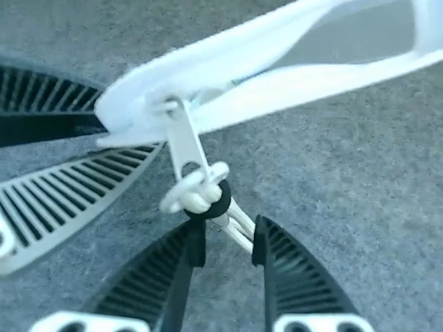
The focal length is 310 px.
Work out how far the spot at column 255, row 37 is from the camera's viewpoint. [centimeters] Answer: Roughly 9.9 cm.
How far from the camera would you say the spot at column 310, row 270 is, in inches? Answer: Around 3.9 in.
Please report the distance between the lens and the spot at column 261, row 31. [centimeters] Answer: It's 9.8 cm away.
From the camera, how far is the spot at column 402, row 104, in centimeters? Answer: 28.6 cm.
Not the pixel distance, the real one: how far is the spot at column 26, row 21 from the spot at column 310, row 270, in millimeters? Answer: It's about 407 mm.
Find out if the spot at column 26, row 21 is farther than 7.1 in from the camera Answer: Yep
